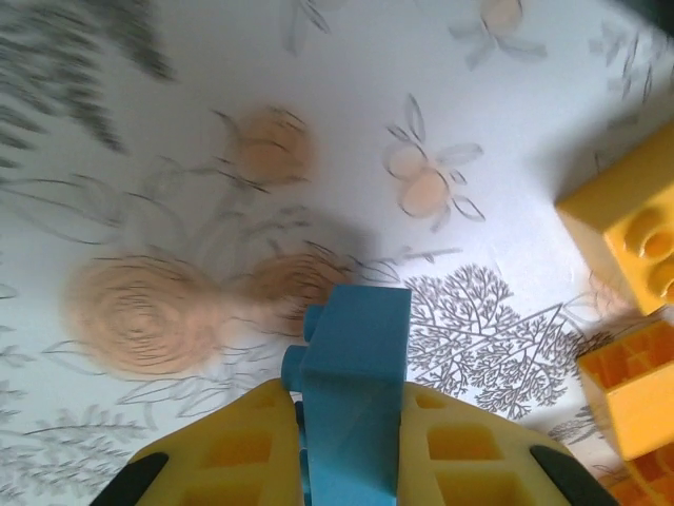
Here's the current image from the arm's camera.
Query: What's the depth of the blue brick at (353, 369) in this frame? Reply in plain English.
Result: 7.2 cm or so.
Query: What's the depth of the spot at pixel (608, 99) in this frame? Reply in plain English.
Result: 9.8 cm or so.
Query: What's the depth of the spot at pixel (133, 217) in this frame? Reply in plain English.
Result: 9.7 cm or so.
